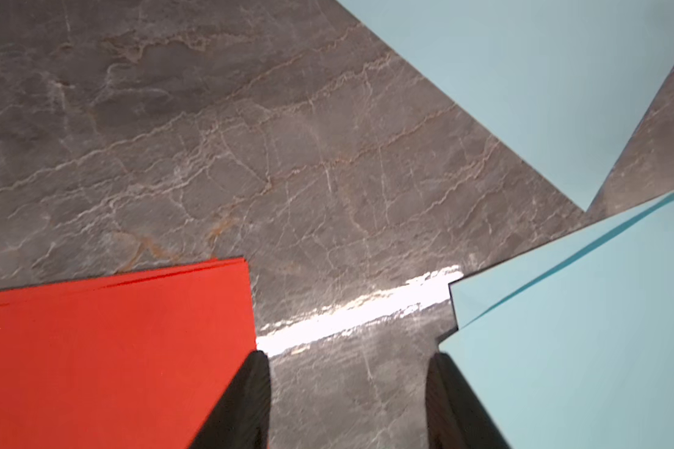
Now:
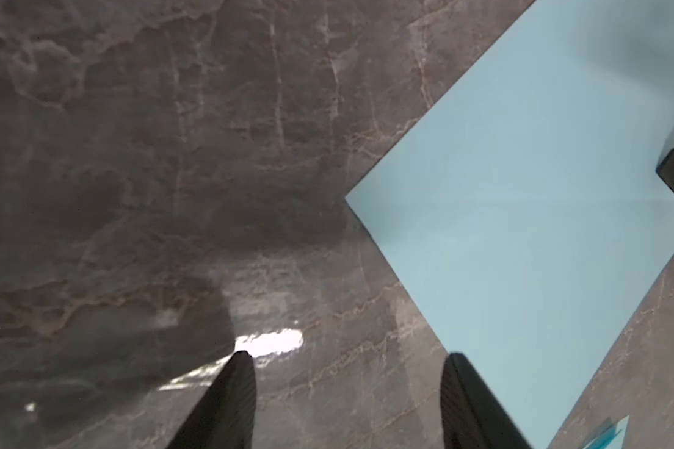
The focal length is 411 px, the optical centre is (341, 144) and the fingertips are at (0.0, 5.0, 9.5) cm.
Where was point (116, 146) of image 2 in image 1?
out of view
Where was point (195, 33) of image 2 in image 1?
out of view
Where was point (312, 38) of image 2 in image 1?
out of view
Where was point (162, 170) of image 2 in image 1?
out of view
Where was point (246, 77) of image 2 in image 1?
out of view
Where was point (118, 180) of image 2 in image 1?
out of view
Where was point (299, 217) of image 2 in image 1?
out of view
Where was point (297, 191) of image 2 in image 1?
out of view
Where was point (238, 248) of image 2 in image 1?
[225, 4]
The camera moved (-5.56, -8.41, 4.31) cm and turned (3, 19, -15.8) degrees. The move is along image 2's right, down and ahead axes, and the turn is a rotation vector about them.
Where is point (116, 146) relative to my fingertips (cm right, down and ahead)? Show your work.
In image 1: out of view, so can't triangulate
Depth by eye ≈ 8.1 cm
Right of the camera = (x - centre x) · depth / focal length = (116 - 341) · 8.1 / 411 = -4.4 cm
Down from the camera = (y - centre y) · depth / focal length = (146 - 144) · 8.1 / 411 = 0.0 cm
From the fingertips = (right, down, depth) - fingertips = (-4.4, 0.0, 8.1) - (0.0, 5.0, 9.5) = (-4.4, -5.0, -1.4) cm
Between the fingers? no
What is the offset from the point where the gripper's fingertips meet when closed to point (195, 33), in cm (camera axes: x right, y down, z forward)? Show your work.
In image 1: out of view, so can't triangulate
Depth by eye ≈ 8.4 cm
Right of the camera ≈ -3.0 cm
Down from the camera ≈ -2.1 cm
From the fingertips = (right, down, depth) - fingertips = (-3.0, -2.1, 8.4) - (0.0, 5.0, 9.5) = (-3.0, -7.1, -1.1) cm
Between the fingers? no
